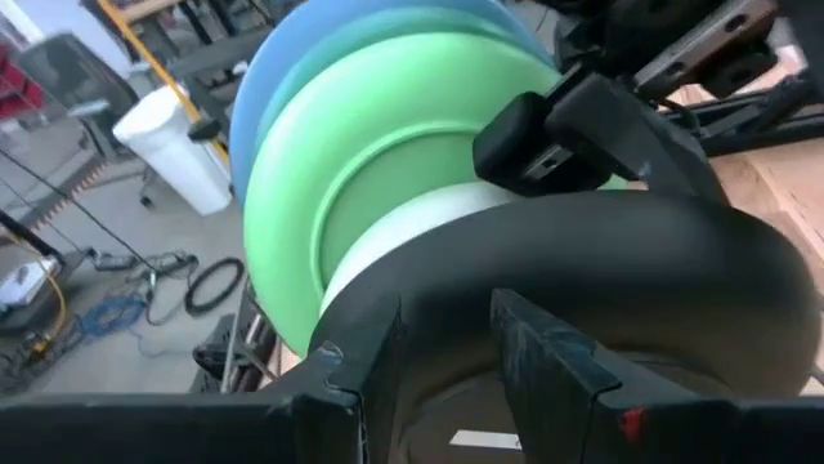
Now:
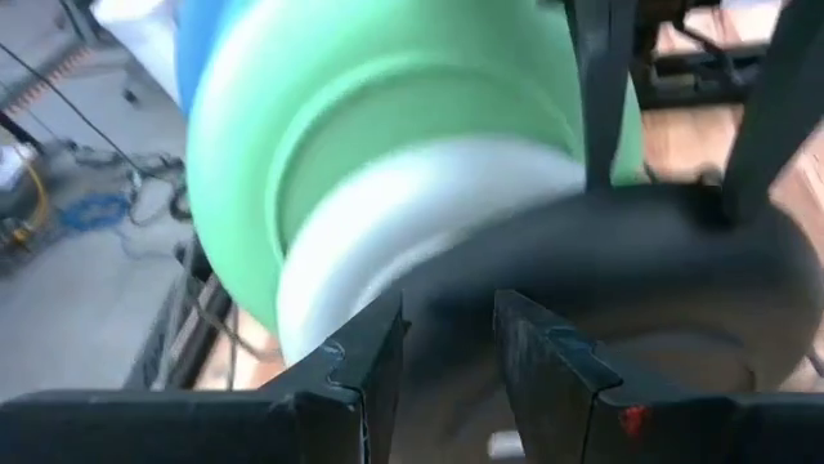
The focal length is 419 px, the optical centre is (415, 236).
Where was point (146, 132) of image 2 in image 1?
[160, 232]
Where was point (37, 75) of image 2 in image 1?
[60, 192]
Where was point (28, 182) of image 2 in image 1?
[50, 293]
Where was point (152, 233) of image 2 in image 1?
[168, 331]
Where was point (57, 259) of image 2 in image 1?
[74, 367]
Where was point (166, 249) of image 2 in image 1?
[183, 347]
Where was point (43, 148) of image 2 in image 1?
[64, 259]
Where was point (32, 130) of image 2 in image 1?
[55, 243]
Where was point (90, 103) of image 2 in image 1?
[109, 211]
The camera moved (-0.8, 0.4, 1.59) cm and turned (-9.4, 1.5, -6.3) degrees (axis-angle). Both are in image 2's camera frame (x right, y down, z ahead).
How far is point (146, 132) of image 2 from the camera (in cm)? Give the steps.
Match in image 1: (160, 232)
Lens distortion: small
With the camera's turn undone = (160, 232) rotated by (9.4, -1.5, 6.3) degrees = (145, 132)
Disparity in x = 145 - 146 = -1 px, too small to triangulate
Depth ≈ 237.5 cm
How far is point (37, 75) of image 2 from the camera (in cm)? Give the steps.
Match in image 1: (60, 192)
Lens distortion: small
With the camera's turn undone = (60, 192) rotated by (9.4, -1.5, 6.3) degrees = (37, 76)
Disparity in y = 76 - 75 = 1 px, too small to triangulate
Depth ≈ 304.6 cm
